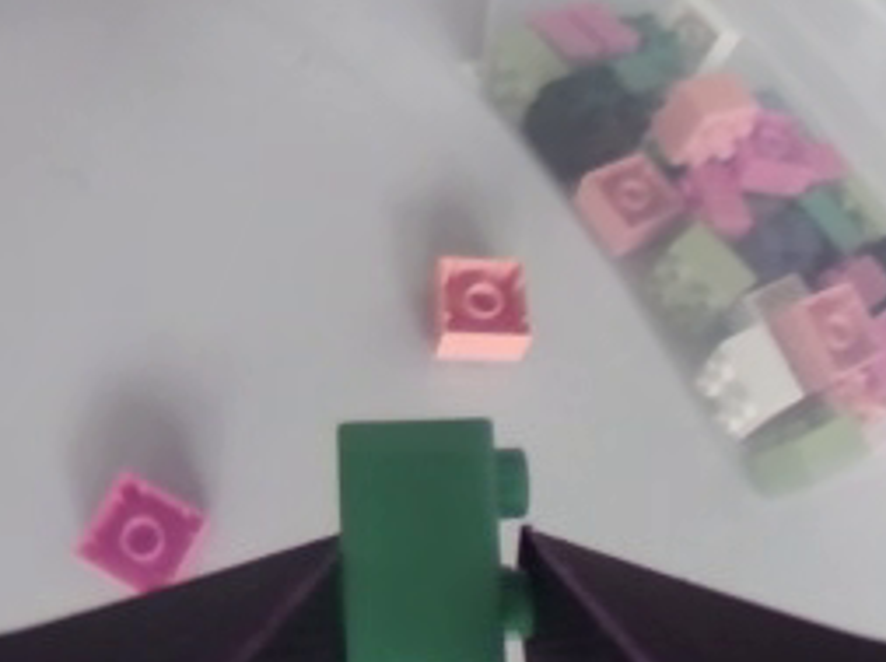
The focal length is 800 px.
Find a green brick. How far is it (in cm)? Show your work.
Location: (425, 555)
Edges: (337, 549), (502, 546)
Span in pixels = √((502 − 337)² + (549 − 546)²) = 165 px
Actual span ≈ 2.0 cm
Distance from the camera = focal length × actual span / span in pixels = 800 × 2.0 / 165 = 9.7 cm
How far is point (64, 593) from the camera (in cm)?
22.6
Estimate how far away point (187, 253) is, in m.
0.289
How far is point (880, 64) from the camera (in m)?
0.146
